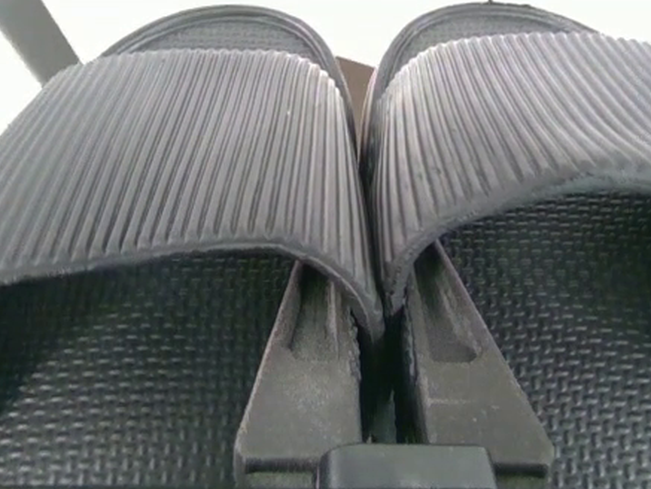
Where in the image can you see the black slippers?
[215, 133]

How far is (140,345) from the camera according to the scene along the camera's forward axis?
107 millimetres

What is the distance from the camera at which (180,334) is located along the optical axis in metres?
0.107

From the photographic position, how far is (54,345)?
100 mm

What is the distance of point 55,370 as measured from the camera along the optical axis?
9.8cm
